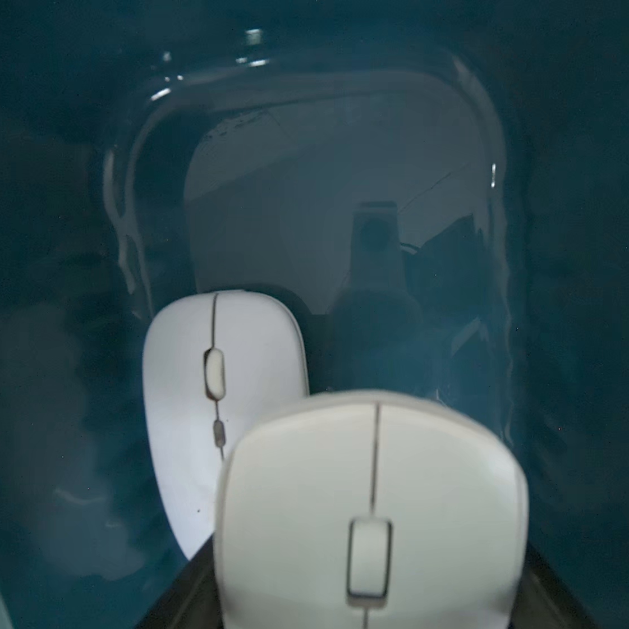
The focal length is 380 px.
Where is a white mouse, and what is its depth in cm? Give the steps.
Pixel: (371, 538)
Opposite edges: (216, 532), (526, 532)
Size in pixels = 526 - 216 = 310 px
Actual size ~ 5.3 cm
Distance = focal length * actual size / size in pixels = 380 * 5.3 / 310 = 6.5 cm
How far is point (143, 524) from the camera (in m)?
0.14
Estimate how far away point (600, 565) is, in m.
0.10
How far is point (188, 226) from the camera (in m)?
0.13
